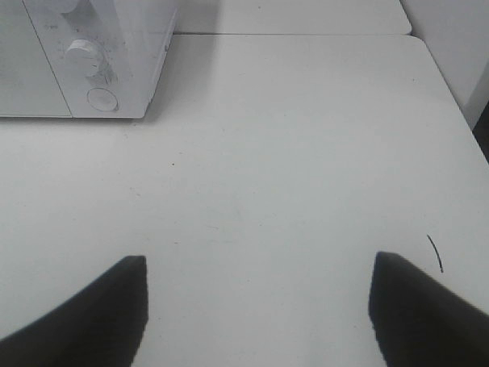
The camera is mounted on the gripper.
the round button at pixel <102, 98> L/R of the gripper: Left
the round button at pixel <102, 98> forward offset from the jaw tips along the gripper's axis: 39.7 cm
